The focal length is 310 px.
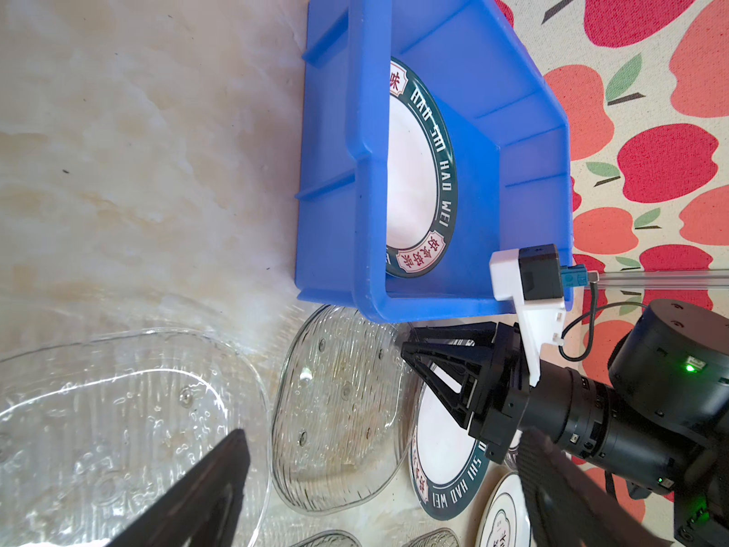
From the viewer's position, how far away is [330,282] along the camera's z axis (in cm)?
18.4

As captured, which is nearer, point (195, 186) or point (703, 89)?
point (195, 186)

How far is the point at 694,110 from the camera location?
425 mm

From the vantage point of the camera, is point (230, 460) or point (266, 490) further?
point (266, 490)

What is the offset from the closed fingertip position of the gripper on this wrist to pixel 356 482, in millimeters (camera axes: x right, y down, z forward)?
(-11, 115, 167)

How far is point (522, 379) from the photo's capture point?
0.216m

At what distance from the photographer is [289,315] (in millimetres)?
224

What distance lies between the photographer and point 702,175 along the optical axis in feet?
1.641

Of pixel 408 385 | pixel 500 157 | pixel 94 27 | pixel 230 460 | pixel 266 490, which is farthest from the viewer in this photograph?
pixel 500 157

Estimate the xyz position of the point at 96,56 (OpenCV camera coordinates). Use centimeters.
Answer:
(-13.2, -10.1, 15.9)

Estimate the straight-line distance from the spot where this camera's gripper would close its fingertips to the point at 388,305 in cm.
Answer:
6.6

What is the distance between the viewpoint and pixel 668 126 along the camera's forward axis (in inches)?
17.91

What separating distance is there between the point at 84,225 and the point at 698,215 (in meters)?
0.913

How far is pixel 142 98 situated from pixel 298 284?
0.129 meters

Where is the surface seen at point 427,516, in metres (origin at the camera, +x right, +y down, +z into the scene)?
(0.067, 0.239, 0.323)

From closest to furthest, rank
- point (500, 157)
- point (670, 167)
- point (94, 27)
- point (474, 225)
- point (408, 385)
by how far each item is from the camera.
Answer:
point (94, 27), point (408, 385), point (474, 225), point (500, 157), point (670, 167)

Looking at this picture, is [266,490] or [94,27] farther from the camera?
[266,490]

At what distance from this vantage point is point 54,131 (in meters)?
0.149

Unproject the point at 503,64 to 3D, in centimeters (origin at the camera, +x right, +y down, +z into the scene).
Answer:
(14.0, -19.7, 29.4)

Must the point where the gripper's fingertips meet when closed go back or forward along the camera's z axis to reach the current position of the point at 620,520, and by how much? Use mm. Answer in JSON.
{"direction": "back", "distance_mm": 37}

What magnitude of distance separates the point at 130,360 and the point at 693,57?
67.3cm

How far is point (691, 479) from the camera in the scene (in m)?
0.186

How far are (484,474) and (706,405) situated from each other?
0.262 meters

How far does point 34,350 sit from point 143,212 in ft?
0.237

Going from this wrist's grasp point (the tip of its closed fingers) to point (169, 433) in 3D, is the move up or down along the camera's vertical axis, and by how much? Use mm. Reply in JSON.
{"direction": "down", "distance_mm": 32}

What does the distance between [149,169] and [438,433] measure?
0.336 m

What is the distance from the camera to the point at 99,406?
0.157 meters
